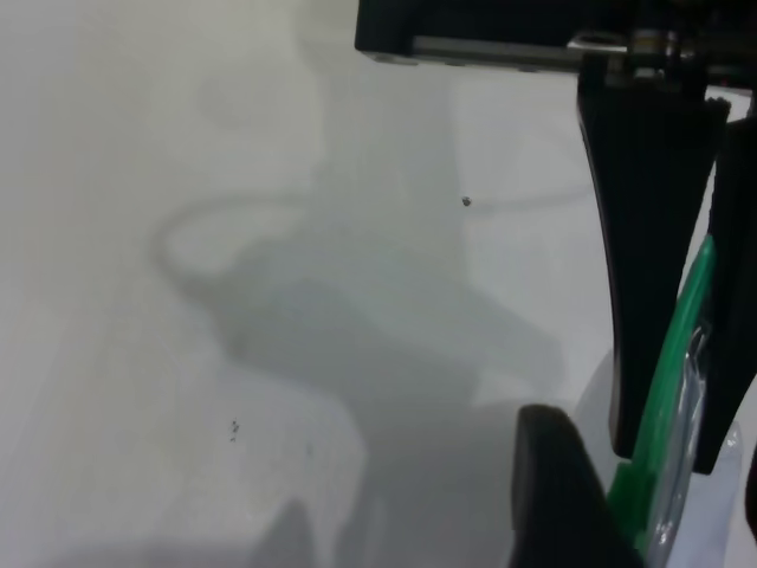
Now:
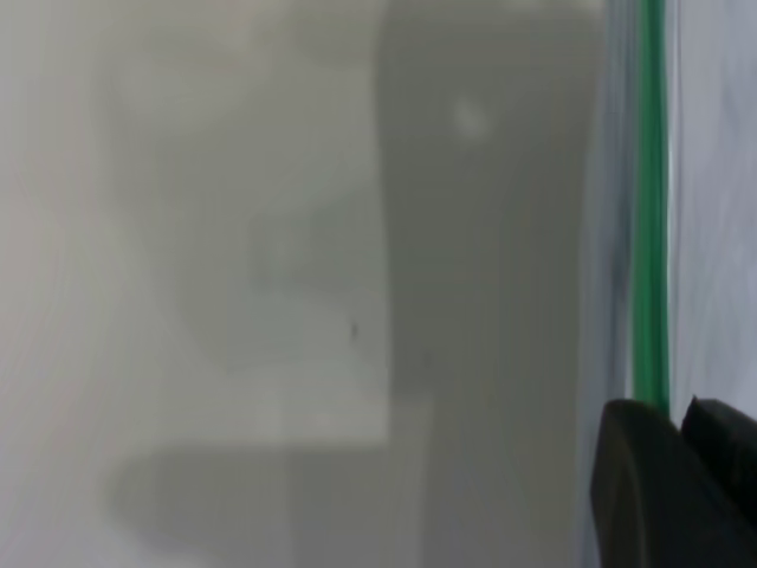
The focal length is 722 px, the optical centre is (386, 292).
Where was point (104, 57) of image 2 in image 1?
out of view
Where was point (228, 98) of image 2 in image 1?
[94, 211]
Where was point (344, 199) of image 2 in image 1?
[217, 304]
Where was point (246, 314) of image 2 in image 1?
[115, 429]
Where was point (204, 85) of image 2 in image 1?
[68, 199]
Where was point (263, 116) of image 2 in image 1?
[130, 226]
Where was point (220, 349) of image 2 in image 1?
[87, 468]
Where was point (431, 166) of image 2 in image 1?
[303, 266]
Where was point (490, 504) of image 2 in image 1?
out of view
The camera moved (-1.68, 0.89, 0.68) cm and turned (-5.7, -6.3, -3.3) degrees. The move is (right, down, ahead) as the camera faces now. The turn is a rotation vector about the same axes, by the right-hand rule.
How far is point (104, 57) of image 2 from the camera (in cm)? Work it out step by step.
Match in image 1: out of view, so can't triangulate
Depth ≈ 25.9 cm
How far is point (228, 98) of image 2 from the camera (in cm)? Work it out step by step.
Match in image 1: (94, 211)
Lens distortion: small
Corrected for the turn = (94, 211) rotated by (5.7, 6.3, 3.3) degrees = (186, 127)
Shift in x = 186 - 228 = -42 px
Pixels from centre = 186 - 386 = -200 px
Depth = (focal length · move right - pixels from centre · move ahead) / shift = (722 · (-1.68) - (-200) · 0.68) / (-42) = (-1212.96 - (-136)) / (-42) = -1076.96 / (-42) = 25.6 cm
